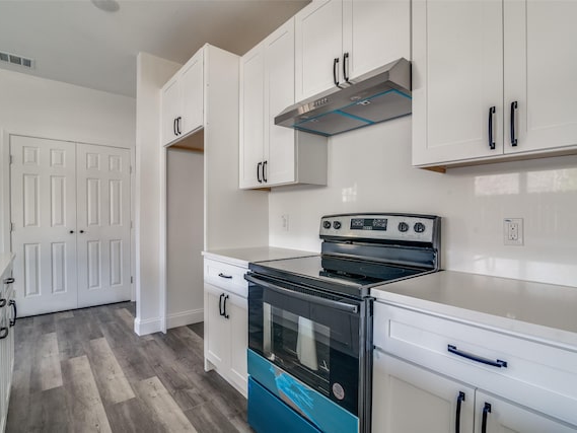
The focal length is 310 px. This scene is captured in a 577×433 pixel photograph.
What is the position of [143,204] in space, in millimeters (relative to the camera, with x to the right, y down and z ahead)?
(-1492, -125, 3141)

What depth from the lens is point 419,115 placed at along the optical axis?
4.48 feet

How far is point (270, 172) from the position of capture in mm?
2149

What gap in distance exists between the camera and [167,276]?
3231mm

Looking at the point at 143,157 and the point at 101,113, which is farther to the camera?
the point at 101,113

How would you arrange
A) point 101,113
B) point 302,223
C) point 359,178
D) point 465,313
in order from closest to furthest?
1. point 465,313
2. point 359,178
3. point 302,223
4. point 101,113

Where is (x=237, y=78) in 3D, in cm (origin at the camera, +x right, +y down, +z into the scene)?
(-40, -110, 244)

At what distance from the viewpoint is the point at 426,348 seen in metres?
1.01

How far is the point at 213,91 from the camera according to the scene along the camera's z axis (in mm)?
2308

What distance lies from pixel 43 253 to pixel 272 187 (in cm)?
319

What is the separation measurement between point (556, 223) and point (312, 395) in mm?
1214

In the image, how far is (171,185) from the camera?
3.24m

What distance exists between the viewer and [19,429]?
5.62ft

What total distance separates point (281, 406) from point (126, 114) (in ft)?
13.8

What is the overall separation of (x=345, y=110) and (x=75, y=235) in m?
3.83

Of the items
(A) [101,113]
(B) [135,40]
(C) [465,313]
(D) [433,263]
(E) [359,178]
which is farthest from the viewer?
(A) [101,113]

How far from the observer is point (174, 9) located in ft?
8.03

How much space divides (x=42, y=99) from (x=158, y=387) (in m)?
3.64

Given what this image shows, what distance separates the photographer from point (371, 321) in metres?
1.15

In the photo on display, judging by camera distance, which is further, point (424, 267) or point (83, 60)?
point (83, 60)

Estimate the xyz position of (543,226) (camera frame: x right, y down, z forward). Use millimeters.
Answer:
(1032, 41, 1258)

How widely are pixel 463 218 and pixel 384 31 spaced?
0.97 metres
